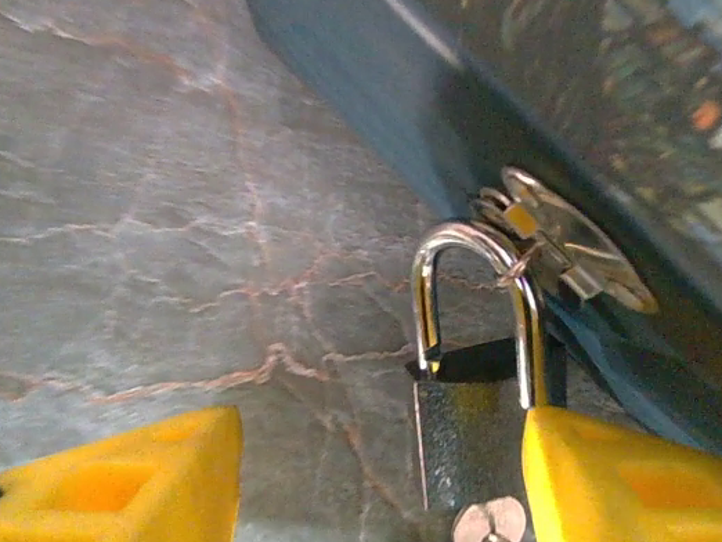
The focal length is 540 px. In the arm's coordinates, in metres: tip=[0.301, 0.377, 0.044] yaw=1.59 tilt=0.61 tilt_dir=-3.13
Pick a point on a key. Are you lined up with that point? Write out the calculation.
Key: pixel (490, 531)
Spot straight below the gripper: (384, 407)
Offset right in the image: about 0.022 m
Offset up in the image: about -0.026 m
Image right, in the arm's axes = (cos(yaw), sin(yaw)) = (cos(1.59), sin(1.59)) = (-0.019, 1.000)
Image up, in the arm's axes = (-sin(yaw), cos(yaw)) = (-1.000, -0.019)
Move = offset right * image right + offset up * image up = 0.022 * (-0.019, 1.000) + (-0.026) * (-1.000, -0.019) = (0.026, 0.022) m
New position = tip + move = (0.301, 0.377) + (0.026, 0.022) = (0.327, 0.399) m
Length of the move = sqrt(0.026^2 + 0.022^2) = 0.034 m
Lined up (within 0.02 m)? 0.034 >= 0.02, so no
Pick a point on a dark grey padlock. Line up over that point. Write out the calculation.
Dark grey padlock: pixel (482, 434)
Spot straight below the gripper: (384, 407)
Offset right in the image: about 0.021 m
Offset up in the image: about -0.005 m
Image right, in the arm's axes = (cos(yaw), sin(yaw)) = (cos(1.59), sin(1.59)) = (-0.019, 1.000)
Image up, in the arm's axes = (-sin(yaw), cos(yaw)) = (-1.000, -0.019)
Move = offset right * image right + offset up * image up = 0.021 * (-0.019, 1.000) + (-0.005) * (-1.000, -0.019) = (0.005, 0.021) m
New position = tip + move = (0.301, 0.377) + (0.005, 0.021) = (0.306, 0.398) m
Length of the move = sqrt(0.005^2 + 0.021^2) = 0.022 m
Lined up before moving (within 0.02 m)? 0.022 >= 0.02, so no
